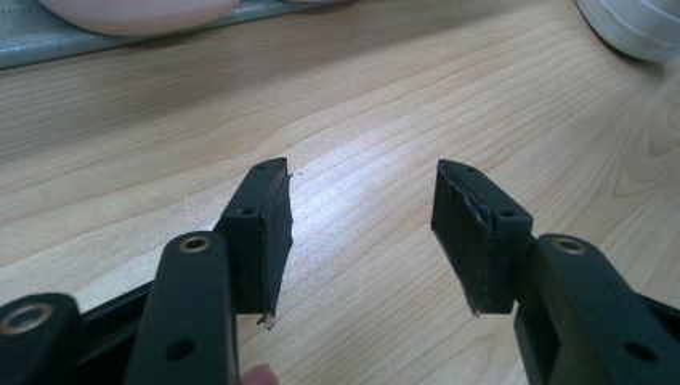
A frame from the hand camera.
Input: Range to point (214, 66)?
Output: Roughly 171 mm.
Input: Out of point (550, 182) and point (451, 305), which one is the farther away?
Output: My answer is point (550, 182).
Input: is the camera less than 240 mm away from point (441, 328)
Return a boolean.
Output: true
